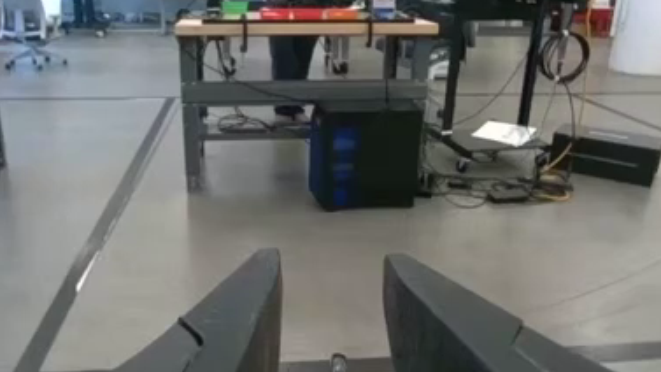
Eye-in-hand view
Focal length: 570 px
Tell me if point [512, 290] is beyond 300 centimetres from the camera. Return a boolean.

False

how far point [237, 309] from point [220, 211]
A rough figure will do.

221 centimetres

I'd like the distance from the camera to point [220, 211]. A rough figure will do.

225 centimetres

Find the depth of point [237, 309]. A rough figure will do.

8 centimetres

